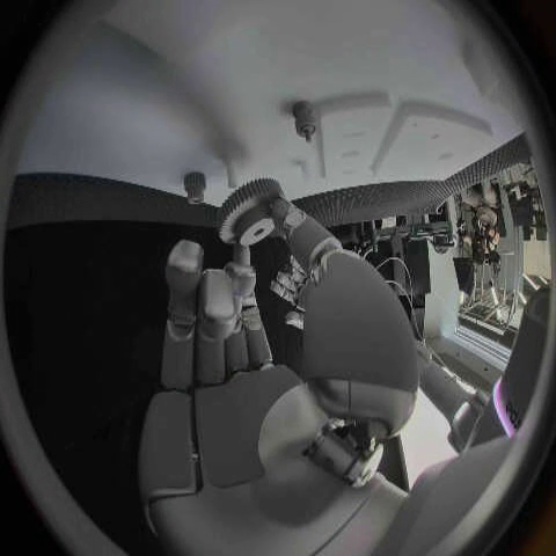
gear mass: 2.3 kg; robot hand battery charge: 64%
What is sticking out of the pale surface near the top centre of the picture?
It is a small, dark, stepped peg.
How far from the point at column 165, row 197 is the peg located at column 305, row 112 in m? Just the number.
0.168
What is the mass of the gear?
The gear's mass is 2.3 kg.
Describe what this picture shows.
A fisheye view shows a grey robot hand gripping a gear near a pale surface with small pegs sticking out of it, with a cluttered, brightly lit room visible on the right.
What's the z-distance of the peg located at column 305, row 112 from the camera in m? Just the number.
0.073
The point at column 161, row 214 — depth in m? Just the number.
0.191
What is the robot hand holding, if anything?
It is holding a toothed gear between its thumb and a finger.
